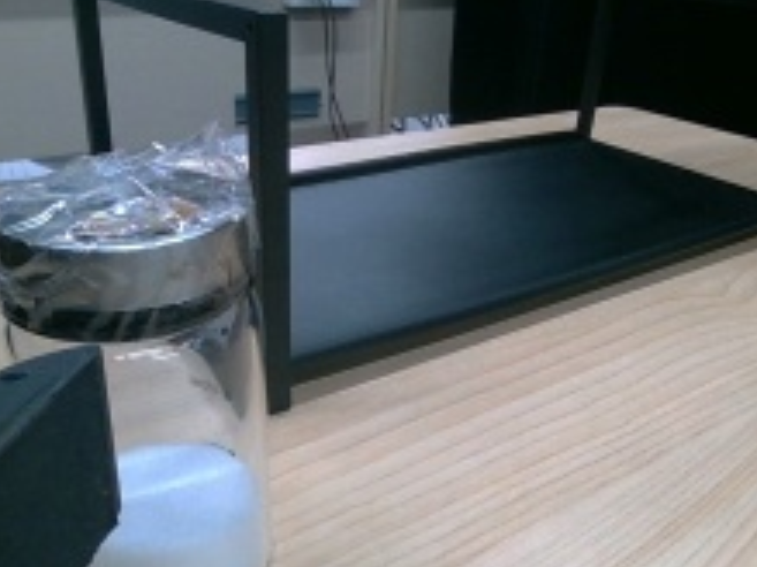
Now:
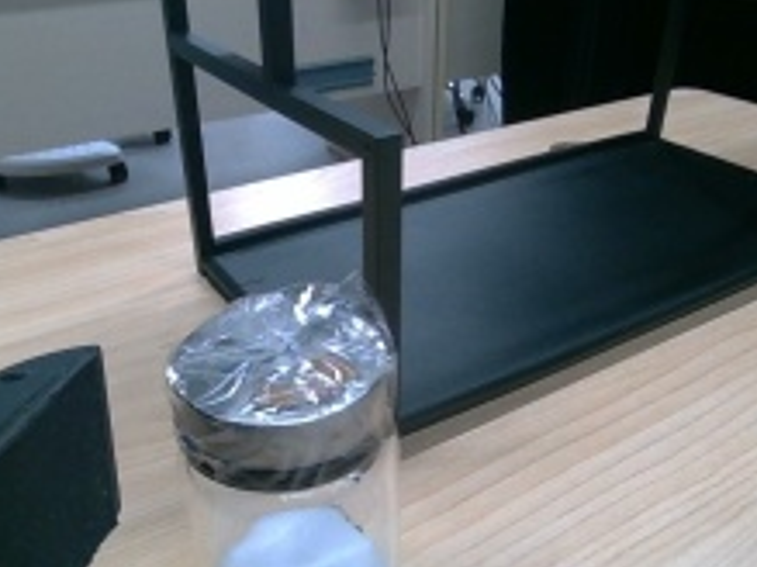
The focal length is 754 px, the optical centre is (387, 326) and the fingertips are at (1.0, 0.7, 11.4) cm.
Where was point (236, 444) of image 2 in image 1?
[49, 275]
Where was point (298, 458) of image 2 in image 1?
[124, 297]
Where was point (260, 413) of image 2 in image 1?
[79, 240]
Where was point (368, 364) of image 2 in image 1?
[215, 203]
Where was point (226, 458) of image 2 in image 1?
[39, 295]
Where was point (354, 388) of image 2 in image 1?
[197, 225]
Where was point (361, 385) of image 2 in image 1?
[206, 222]
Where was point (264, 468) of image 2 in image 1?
[83, 308]
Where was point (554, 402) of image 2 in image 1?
[466, 357]
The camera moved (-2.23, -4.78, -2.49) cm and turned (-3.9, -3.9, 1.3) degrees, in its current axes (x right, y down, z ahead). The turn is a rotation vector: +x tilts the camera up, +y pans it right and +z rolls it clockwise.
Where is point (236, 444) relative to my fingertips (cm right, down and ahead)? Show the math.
Same point in image 1: (49, 275)
Lens distortion: small
Without the rotation = (49, 275) rotated by (3.9, 3.9, -1.3) degrees = (105, 232)
Parallax in y = 232 - 444 = -212 px
Pixels from centre = 232 - 326 = -94 px
Depth = (focal length * move down - pixels from centre * move ahead) / parallax = (754 * (-4.78) - (-94) * (-2.49)) / (-212) = (-3604.12 - 234.06) / (-212) = -3838.18 / (-212) = 18.1 cm
Right of the camera = (x - centre x) * depth / focal length = (236 - 387) * 18.1 / 754 = -3.6 cm
Down from the camera = (y - centre y) * depth / focal length = (444 - 326) * 18.1 / 754 = 2.8 cm
Offset = (right, down, depth) - fingertips = (-3.6, 2.8, 18.1) - (1.0, 0.7, 11.4) = (-4.6, 2.1, 6.7) cm
Between the fingers? no
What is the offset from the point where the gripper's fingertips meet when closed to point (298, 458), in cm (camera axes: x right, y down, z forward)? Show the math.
Same point in image 1: (124, 297)
Lens distortion: small
Without the rotation = (124, 297) rotated by (3.9, 3.9, -1.3) degrees = (178, 252)
Parallax in y = 252 - 458 = -206 px
Pixels from centre = 252 - 326 = -74 px
Depth = (focal length * move down - pixels from centre * move ahead) / parallax = (754 * (-4.78) - (-74) * (-2.49)) / (-206) = (-3604.12 - 184.26) / (-206) = -3788.38 / (-206) = 18.4 cm
Right of the camera = (x - centre x) * depth / focal length = (298 - 387) * 18.4 / 754 = -2.2 cm
Down from the camera = (y - centre y) * depth / focal length = (458 - 326) * 18.4 / 754 = 3.2 cm
Offset = (right, down, depth) - fingertips = (-2.2, 3.2, 18.4) - (1.0, 0.7, 11.4) = (-3.2, 2.5, 7.0) cm
Between the fingers? no
